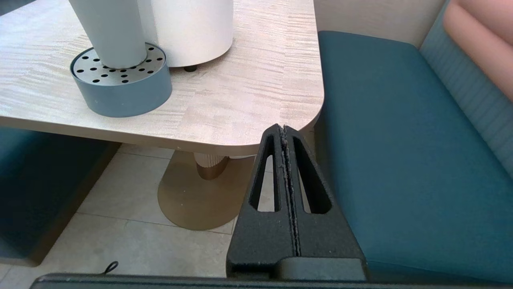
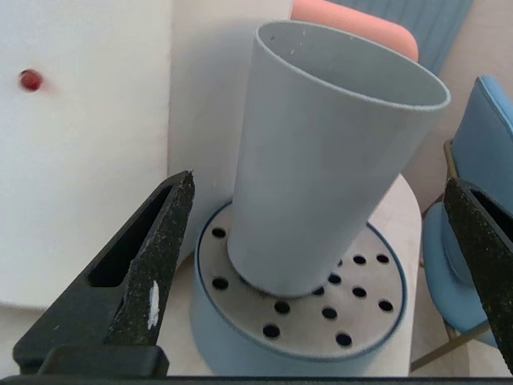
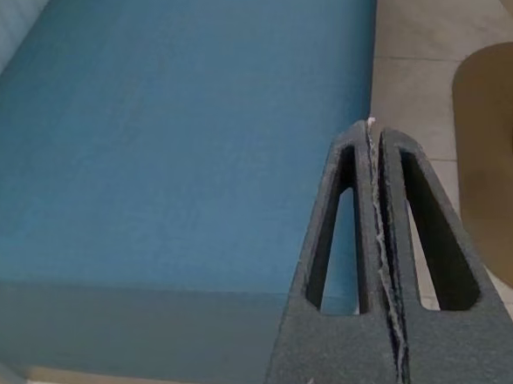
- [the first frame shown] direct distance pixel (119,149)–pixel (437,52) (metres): 1.541
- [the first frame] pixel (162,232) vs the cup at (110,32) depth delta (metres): 0.655
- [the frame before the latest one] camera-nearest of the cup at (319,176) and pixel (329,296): cup at (319,176)
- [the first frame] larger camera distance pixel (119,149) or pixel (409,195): pixel (119,149)
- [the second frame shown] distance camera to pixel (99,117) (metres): 0.137
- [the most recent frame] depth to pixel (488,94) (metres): 1.264
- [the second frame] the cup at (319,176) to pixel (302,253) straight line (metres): 0.047
